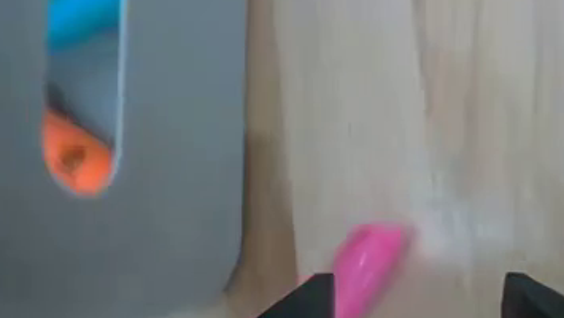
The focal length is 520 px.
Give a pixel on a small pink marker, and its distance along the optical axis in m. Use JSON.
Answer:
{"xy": [370, 277], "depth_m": 0.136}

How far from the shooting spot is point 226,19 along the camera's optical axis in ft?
0.529

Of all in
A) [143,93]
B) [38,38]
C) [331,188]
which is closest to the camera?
[38,38]

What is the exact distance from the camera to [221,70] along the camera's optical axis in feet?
0.514

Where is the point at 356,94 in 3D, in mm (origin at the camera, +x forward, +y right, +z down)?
(149, 22, -18)

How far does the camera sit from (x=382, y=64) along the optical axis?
14.6 centimetres

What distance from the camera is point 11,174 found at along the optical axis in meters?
0.100

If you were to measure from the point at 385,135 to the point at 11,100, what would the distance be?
0.283 feet

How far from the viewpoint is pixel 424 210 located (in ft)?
0.439

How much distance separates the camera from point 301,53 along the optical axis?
0.529 ft

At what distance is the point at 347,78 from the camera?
0.152 m

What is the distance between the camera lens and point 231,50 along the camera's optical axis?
0.530ft

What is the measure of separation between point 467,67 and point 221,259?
0.293ft

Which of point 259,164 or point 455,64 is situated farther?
point 259,164

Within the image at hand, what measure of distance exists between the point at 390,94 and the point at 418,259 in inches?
1.83

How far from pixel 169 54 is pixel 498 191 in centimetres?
8.9

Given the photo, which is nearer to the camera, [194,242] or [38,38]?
[38,38]

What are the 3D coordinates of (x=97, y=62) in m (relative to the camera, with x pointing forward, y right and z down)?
(0.202, -0.064, -0.034)
